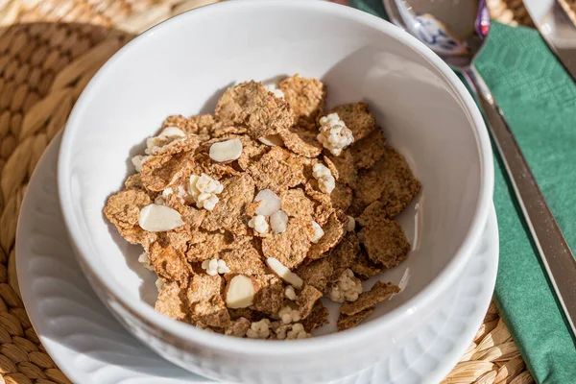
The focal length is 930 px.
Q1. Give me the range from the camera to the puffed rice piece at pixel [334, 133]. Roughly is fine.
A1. 0.32 metres

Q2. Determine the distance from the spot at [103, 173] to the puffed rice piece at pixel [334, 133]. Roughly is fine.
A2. 0.08 metres

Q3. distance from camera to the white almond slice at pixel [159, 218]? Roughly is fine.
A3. 0.30 metres

